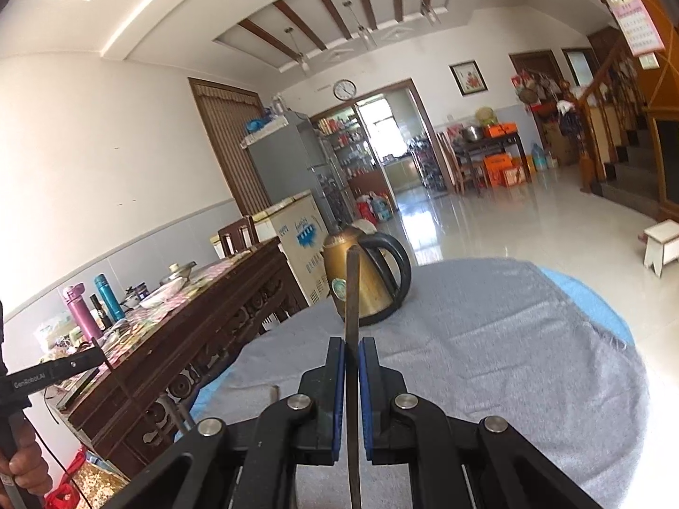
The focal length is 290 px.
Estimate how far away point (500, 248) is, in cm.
203.7
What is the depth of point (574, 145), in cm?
312.1
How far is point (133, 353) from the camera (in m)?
0.465
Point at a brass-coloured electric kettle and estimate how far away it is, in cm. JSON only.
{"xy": [380, 295], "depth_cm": 63.3}
